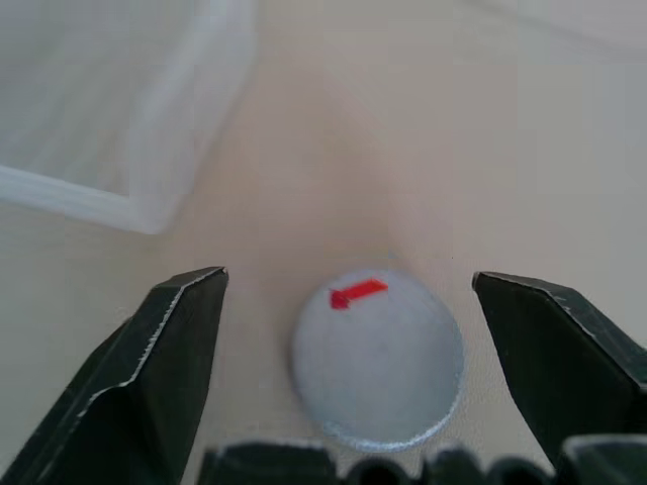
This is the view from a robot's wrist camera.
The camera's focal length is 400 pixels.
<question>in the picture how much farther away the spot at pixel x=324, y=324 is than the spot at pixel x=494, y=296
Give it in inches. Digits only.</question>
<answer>1.3</answer>
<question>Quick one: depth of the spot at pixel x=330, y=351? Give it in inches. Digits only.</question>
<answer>4.7</answer>
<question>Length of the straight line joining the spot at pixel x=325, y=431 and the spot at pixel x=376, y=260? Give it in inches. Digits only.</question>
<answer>2.3</answer>
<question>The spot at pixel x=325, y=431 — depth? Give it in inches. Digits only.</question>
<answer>4.5</answer>
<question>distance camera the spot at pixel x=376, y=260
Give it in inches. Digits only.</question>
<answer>5.7</answer>
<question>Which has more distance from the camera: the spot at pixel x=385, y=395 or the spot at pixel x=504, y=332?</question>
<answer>spot at pixel x=385, y=395</answer>
